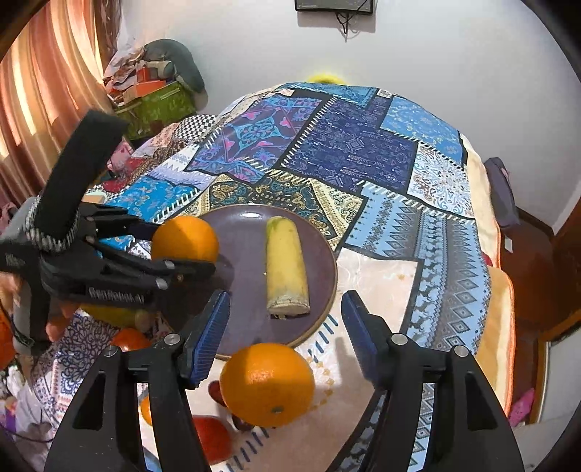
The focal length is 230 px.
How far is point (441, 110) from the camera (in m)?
0.87
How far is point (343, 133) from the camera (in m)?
0.38
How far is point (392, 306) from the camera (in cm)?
18.4
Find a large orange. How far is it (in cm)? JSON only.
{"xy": [267, 382], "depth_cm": 11.8}
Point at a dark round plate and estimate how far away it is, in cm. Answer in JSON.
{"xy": [239, 227], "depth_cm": 27.5}
